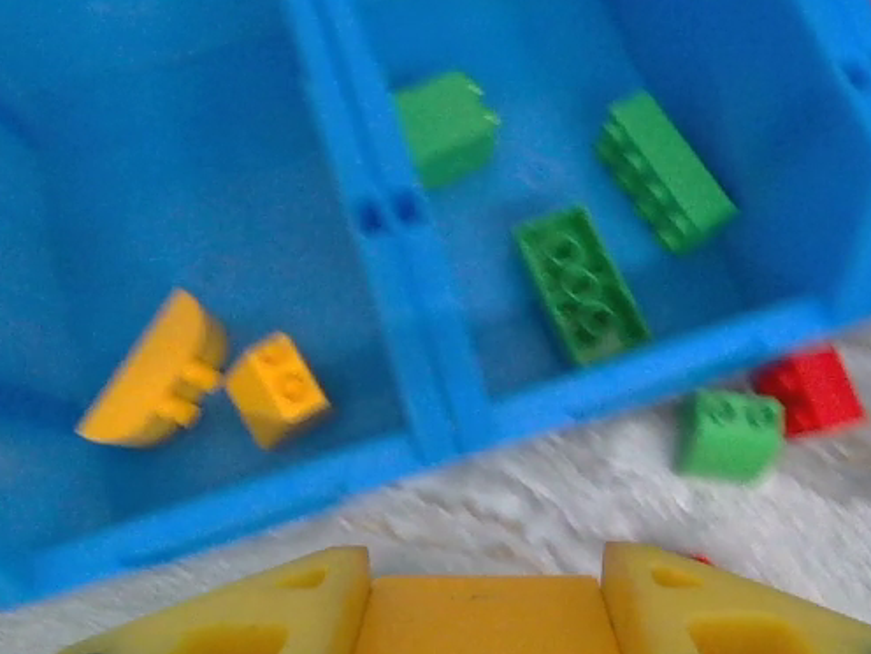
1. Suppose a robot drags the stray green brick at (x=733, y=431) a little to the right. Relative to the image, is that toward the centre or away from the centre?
Away from the centre
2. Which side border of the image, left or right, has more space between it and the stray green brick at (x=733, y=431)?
Left
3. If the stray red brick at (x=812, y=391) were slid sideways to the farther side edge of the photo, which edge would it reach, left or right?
Left
